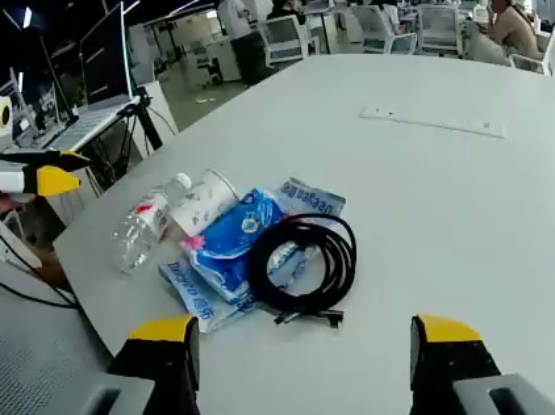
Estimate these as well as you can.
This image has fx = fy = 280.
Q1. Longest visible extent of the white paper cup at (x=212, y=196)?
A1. 8.2 centimeters

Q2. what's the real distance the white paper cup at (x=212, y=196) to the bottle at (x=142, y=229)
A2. 11.2 centimeters

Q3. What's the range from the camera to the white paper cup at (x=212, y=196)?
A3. 32.8 centimeters

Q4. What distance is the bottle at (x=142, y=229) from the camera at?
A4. 32.8 centimeters

